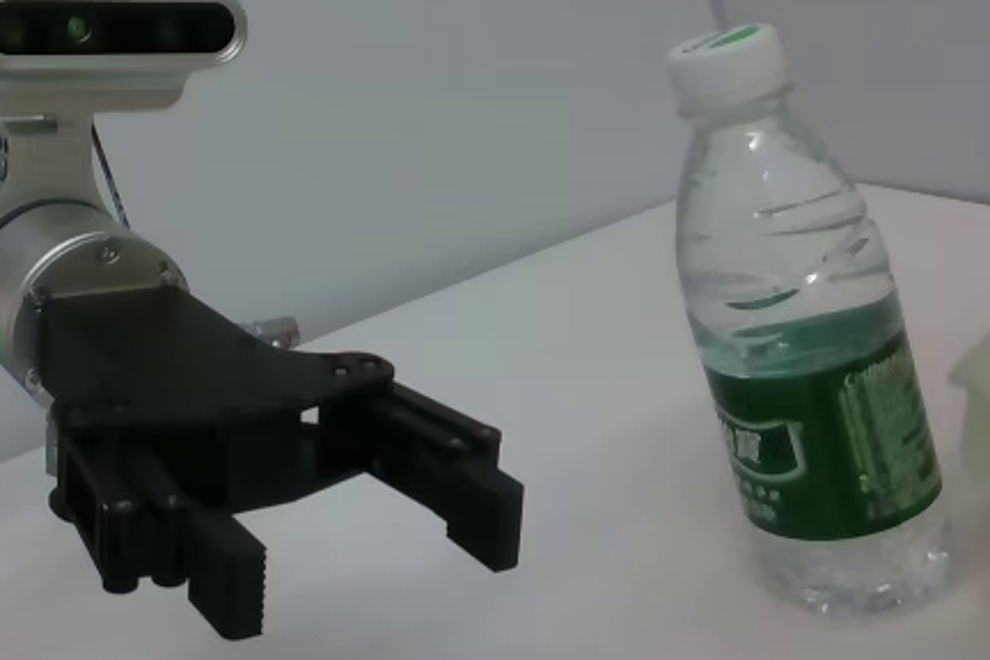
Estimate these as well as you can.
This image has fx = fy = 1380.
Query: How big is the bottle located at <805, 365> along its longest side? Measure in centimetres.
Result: 18.3 centimeters.
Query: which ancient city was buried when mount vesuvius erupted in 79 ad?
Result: pompeii was buried under the ash, along with nearby towns like herculaneum.
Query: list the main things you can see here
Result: robot arm with gripper, plastic bottle, white surface, grey wall
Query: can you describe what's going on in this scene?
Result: a robot arm with an open black gripper is reaching over a plain white surface. a clear plastic bottle with a white cap and a green label is off to the right, and the wall behind is a plain grey.
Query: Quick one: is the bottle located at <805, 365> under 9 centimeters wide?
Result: Yes
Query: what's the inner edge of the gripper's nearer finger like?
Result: it has a row of small ridges, like little teeth.
